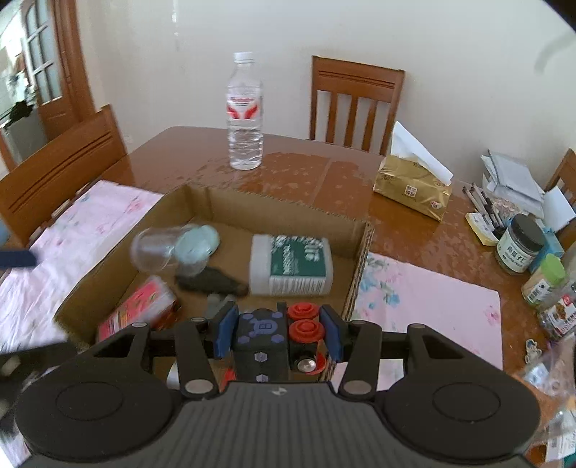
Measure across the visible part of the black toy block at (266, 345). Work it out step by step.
Actual span: about 2.5 cm
Edge pixels: (232, 347), (288, 344)
Span in pixels = sqrt((288 - 232)^2 + (347 - 344)^2) = 56 px
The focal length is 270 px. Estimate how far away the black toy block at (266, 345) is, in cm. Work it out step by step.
Distance = focal length * actual span / span in pixels = 270 * 2.5 / 56 = 12.1 cm
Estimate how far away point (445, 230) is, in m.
0.38
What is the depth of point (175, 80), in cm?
119.6
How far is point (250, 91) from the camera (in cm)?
38.4
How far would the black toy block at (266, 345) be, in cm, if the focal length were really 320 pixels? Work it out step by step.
Distance = focal length * actual span / span in pixels = 320 * 2.5 / 56 = 14.3 cm
